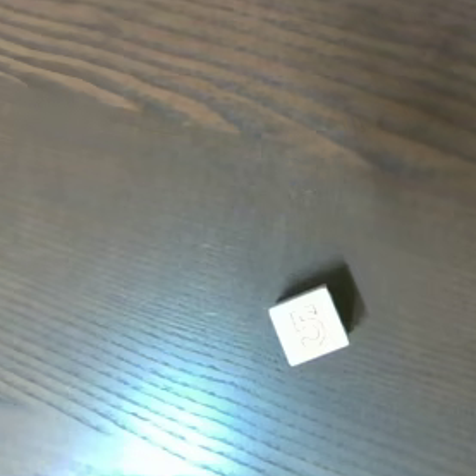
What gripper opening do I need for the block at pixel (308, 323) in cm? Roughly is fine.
3
